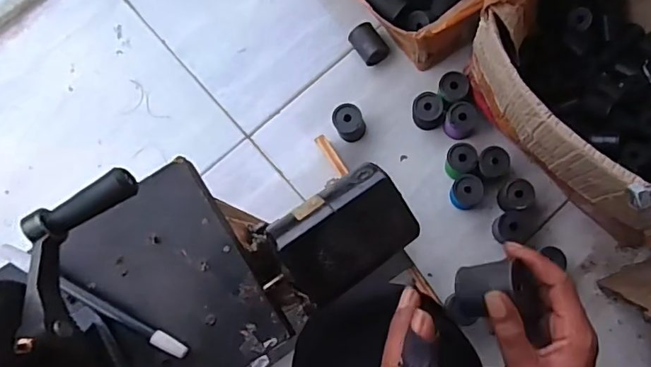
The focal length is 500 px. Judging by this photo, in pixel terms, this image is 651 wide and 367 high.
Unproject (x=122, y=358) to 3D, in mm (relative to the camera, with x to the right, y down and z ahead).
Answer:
(-128, 114, 351)

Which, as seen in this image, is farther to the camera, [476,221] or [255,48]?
[255,48]

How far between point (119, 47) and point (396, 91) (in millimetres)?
440

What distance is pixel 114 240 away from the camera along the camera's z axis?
377 mm

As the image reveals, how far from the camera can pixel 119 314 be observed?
0.362 meters

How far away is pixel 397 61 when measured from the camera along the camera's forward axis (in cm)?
76.3

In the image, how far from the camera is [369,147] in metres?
0.755

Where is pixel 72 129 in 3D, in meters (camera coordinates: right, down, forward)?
(-0.371, -0.081, 0.836)

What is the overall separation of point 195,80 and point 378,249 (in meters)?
0.574

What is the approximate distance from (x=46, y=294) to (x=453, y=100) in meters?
0.559

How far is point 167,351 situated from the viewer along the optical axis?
343mm

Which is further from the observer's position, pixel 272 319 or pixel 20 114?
pixel 20 114

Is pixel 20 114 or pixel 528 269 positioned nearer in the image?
pixel 528 269

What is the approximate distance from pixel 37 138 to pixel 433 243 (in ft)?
2.032

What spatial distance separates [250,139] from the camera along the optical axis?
791mm

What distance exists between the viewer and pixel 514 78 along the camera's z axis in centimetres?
51.6

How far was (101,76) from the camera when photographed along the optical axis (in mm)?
850

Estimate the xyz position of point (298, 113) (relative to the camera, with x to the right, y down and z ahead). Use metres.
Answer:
(-0.035, -0.107, 0.783)

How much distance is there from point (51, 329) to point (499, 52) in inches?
18.33

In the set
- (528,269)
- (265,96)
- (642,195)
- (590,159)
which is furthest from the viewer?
(265,96)

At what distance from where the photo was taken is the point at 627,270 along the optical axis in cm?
62.8

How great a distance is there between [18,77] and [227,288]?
2.292ft

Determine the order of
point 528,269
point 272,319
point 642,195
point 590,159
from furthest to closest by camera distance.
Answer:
1. point 590,159
2. point 528,269
3. point 272,319
4. point 642,195
